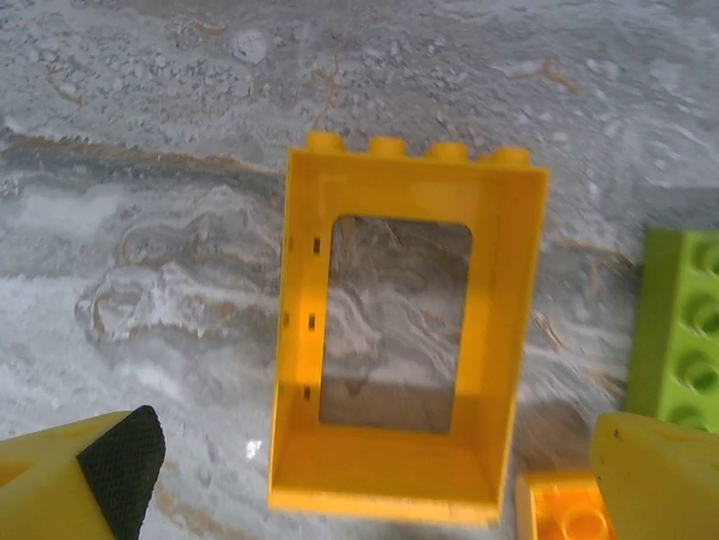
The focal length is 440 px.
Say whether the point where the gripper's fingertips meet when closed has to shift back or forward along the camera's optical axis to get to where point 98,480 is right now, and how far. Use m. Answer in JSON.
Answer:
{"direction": "back", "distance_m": 0.018}

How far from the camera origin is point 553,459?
148 mm

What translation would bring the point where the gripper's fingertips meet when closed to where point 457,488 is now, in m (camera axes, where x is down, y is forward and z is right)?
(0.027, 0.033, 0.025)

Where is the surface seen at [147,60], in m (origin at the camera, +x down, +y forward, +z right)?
(-0.067, 0.139, -0.069)

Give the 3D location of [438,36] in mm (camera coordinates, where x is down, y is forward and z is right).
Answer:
(-71, 132, 22)

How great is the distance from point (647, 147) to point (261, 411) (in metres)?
0.151

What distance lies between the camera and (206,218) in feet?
0.474

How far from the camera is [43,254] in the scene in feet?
0.491

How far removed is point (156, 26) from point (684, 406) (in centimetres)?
19.5

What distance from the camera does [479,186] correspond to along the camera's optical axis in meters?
0.136

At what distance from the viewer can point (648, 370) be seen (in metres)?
0.131

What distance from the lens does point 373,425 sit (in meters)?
0.150

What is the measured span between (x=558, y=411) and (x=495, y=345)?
0.119 feet

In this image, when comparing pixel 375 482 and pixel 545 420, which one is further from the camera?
pixel 545 420

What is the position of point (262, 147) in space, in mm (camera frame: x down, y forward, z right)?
(-39, 140, -33)

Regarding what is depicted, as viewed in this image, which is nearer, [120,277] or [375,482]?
[375,482]

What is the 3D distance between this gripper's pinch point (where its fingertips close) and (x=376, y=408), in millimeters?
58

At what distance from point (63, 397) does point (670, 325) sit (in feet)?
0.653

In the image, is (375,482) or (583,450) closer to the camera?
(375,482)

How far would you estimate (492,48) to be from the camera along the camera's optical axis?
132 millimetres

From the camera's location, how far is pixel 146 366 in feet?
0.501

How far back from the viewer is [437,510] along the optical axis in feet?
0.389

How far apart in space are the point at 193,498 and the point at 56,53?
158 mm

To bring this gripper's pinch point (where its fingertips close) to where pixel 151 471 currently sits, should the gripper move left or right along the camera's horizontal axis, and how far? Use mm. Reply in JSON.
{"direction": "left", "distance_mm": 46}
